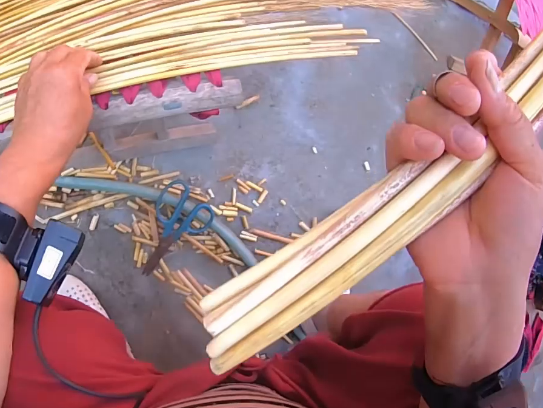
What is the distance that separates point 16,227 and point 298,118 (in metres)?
0.572

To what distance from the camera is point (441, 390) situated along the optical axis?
192 mm

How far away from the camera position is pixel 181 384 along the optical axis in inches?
14.18

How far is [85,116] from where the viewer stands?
29.0 centimetres

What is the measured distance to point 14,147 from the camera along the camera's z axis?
0.809 ft

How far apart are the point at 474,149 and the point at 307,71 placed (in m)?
0.627

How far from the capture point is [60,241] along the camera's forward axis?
0.832ft

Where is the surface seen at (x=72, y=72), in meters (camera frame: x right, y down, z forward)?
(-0.165, -0.118, 0.275)

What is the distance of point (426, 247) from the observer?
17.3 centimetres

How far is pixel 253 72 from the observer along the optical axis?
0.692 metres

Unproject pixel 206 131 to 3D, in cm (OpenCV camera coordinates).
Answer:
(-11.0, -12.6, 63.6)

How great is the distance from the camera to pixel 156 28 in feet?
1.185

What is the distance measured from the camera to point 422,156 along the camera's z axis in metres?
0.153

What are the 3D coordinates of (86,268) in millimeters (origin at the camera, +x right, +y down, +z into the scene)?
(-335, 118, 615)
